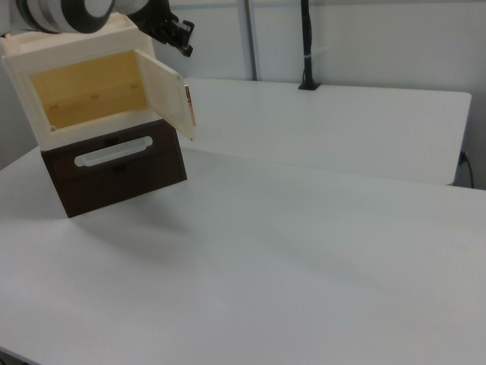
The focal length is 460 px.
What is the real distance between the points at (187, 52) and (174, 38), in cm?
6.0
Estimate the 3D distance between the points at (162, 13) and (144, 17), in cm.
3.4
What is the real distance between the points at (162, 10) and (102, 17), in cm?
15.4
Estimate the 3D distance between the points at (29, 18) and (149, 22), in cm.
19.7
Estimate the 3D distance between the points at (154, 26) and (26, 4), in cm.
21.5
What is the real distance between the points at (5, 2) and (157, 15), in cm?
23.9
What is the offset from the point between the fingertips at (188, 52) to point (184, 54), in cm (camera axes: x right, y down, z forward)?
-0.7, 0.7, -0.7
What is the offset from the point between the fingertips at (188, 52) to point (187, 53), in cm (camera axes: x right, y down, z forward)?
0.0, 0.6, -1.1
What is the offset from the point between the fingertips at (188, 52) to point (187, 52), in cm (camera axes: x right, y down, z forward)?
-0.1, 0.4, -1.4
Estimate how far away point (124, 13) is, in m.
0.783
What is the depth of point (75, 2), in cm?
65.0
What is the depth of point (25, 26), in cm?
71.9
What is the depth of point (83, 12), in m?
0.661
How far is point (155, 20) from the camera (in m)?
0.813
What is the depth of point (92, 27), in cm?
68.7
